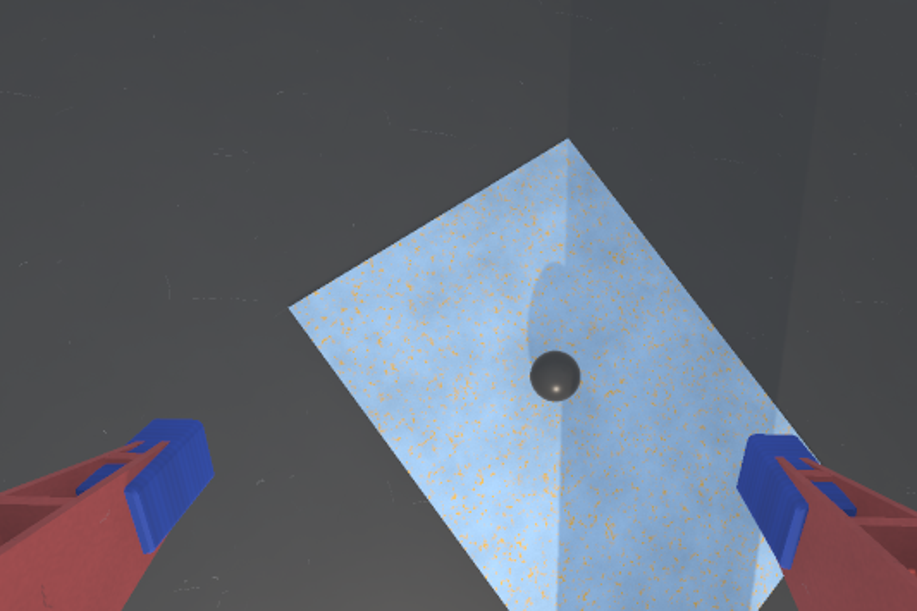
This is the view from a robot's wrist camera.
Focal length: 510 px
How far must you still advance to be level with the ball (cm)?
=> 27.8 cm.
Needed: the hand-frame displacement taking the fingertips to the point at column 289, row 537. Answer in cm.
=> Left: 15.5 cm, down: 23.0 cm and forward: 19.9 cm.
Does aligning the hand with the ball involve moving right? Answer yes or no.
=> Yes.
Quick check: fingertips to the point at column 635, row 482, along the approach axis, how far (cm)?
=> 27.8 cm.
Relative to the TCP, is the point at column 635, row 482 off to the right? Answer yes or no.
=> Yes.
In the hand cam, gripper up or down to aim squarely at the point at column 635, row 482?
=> Down.
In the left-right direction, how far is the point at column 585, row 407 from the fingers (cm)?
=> Right: 7.1 cm.
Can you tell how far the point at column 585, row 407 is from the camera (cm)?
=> 45.6 cm.
